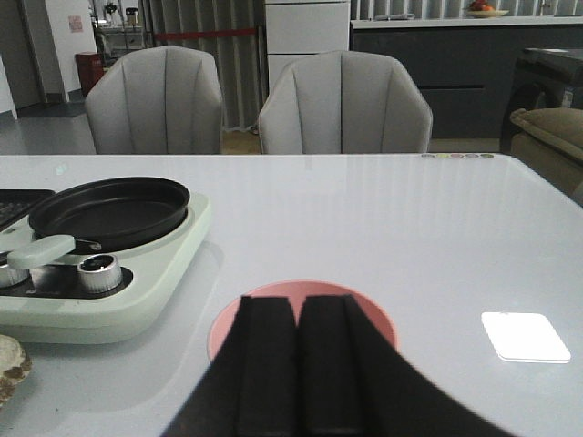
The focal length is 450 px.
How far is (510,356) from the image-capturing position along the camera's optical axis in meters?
0.378

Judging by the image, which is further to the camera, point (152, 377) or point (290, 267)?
point (290, 267)

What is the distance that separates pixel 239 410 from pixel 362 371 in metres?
0.024

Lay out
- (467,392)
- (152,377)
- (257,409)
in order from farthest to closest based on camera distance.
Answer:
1. (152,377)
2. (467,392)
3. (257,409)

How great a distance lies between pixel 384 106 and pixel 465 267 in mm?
846

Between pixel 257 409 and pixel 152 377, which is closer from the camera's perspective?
pixel 257 409

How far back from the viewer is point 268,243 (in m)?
0.571

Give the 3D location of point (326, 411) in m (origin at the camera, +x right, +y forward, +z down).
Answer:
(0.006, 0.077, 0.035)

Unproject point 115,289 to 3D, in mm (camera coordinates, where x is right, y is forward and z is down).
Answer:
(-145, 376, 68)

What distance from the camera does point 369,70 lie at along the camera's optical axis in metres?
1.293

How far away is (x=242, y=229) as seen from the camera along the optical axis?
60.8 centimetres

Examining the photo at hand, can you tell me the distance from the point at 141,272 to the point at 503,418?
0.308 m

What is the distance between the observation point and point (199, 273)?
0.507 meters

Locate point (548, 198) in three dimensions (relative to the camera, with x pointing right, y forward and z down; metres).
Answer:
(0.389, 0.677, -0.013)

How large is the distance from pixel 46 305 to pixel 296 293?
200 millimetres

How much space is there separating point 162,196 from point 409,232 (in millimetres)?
321

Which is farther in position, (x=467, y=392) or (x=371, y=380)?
(x=467, y=392)

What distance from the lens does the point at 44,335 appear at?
0.366 metres

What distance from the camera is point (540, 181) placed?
0.747 m

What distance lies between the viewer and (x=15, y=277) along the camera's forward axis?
38.4 centimetres

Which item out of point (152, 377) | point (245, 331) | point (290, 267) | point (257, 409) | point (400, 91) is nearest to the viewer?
point (257, 409)

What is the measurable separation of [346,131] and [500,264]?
872mm

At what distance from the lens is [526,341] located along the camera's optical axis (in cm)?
39.4
